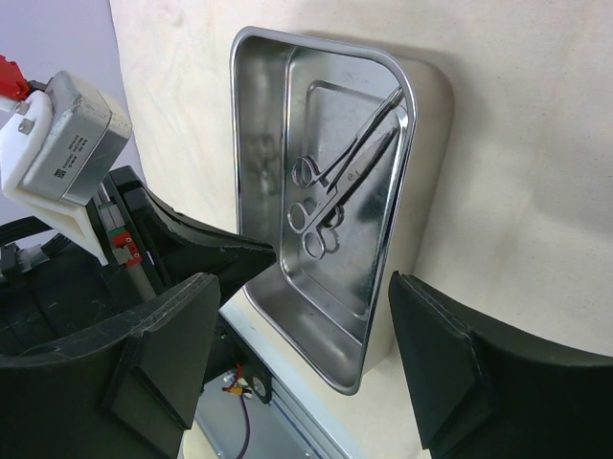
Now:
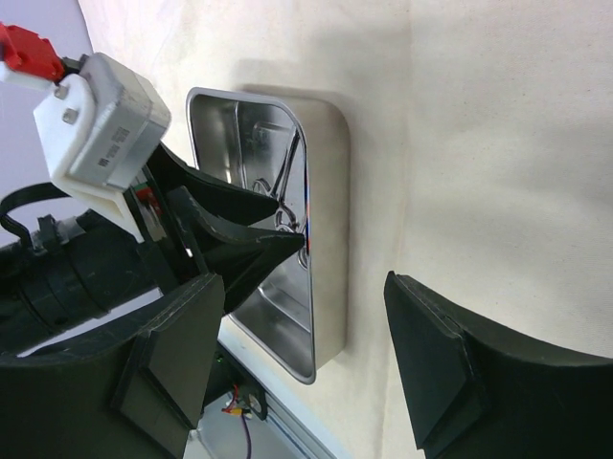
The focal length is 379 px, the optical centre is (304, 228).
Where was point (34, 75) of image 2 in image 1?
moved
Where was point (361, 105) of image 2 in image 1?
[483, 69]
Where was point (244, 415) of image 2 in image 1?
[244, 394]
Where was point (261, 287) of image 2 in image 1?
[286, 271]
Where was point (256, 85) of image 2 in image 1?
[324, 32]
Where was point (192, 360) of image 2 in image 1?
on the gripper
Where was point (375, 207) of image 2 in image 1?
[474, 202]
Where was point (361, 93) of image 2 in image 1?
[487, 52]
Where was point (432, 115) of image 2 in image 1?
[604, 90]
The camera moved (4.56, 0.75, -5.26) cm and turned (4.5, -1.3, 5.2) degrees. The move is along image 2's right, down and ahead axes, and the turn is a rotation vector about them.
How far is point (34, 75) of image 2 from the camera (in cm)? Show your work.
In image 1: it moved, so can't triangulate
Depth by eye ≈ 14.9 cm
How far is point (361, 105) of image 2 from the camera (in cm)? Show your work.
In image 1: (483, 69)
Lens distortion: small
Corrected for the turn = (483, 69) rotated by (-4.5, 1.3, -5.2) degrees = (474, 86)
Shift in x = 474 − 361 = 113 px
Pixels from centre = 474 − 304 = 170 px
Depth = (focal length × move right − pixels from centre × move ahead) ÷ shift = (379 × 4.56 − 170 × (-5.26)) ÷ 113 = (1728.24 − (-894.2)) ÷ 113 = 2622.44 ÷ 113 = 23.2 cm
